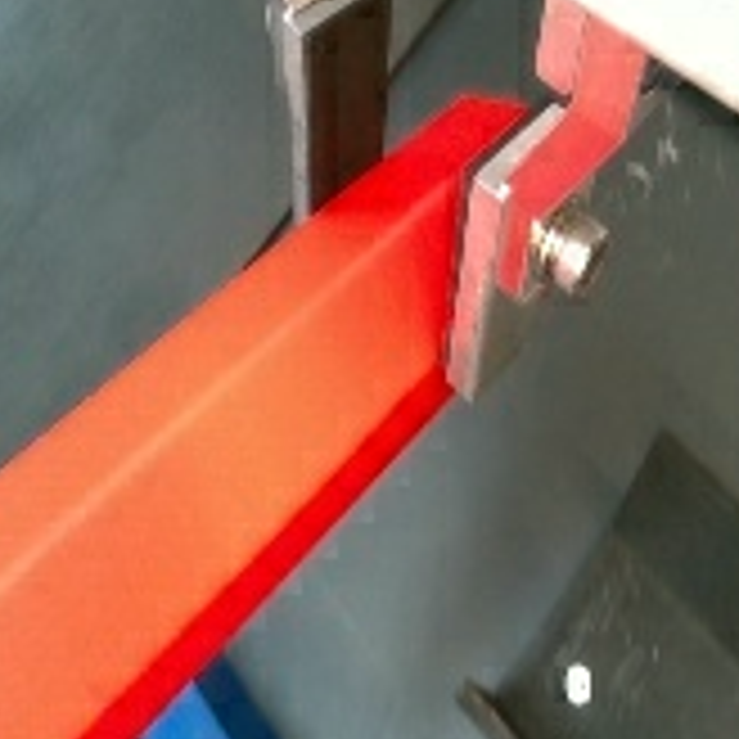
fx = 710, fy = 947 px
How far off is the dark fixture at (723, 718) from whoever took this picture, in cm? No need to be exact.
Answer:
Approximately 26cm.
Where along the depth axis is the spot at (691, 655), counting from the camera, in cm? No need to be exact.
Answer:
I'd say 27cm.
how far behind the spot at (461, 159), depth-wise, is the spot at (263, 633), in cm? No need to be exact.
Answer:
Roughly 18cm.
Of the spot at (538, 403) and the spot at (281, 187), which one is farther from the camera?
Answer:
The spot at (281, 187) is more distant.
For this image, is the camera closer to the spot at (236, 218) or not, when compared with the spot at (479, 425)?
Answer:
No
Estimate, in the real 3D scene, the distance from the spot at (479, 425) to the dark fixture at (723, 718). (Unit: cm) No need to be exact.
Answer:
Approximately 13cm.
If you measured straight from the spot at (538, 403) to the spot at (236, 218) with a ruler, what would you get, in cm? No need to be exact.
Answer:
Around 17cm, point to point.
